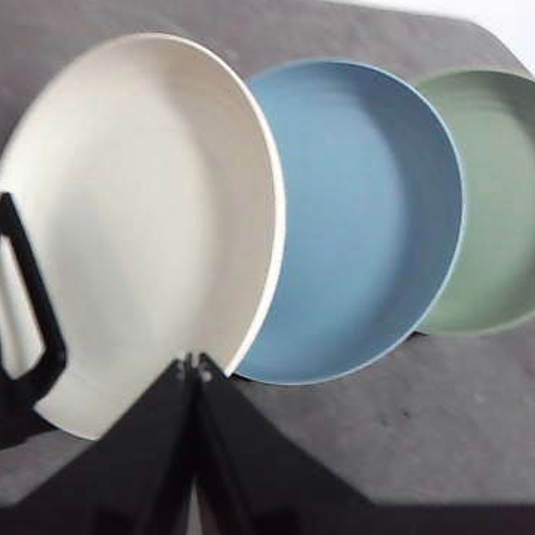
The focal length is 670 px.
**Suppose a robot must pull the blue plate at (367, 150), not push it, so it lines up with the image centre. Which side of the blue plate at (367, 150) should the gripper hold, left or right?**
left

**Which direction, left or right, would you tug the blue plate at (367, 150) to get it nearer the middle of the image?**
left

